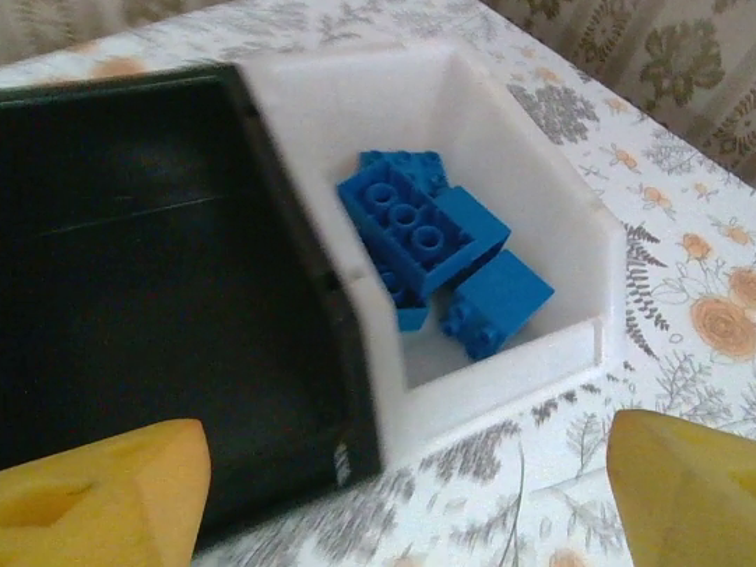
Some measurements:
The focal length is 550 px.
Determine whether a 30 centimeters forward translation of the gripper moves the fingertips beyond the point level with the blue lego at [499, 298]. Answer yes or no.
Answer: yes
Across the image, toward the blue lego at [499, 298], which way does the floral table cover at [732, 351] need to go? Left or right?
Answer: left
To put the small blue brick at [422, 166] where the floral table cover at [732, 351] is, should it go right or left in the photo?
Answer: right
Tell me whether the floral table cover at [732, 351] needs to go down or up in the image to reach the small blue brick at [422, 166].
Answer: up
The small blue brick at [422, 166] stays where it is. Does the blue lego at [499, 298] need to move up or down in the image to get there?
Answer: up
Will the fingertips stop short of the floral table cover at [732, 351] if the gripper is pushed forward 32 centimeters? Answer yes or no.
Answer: no
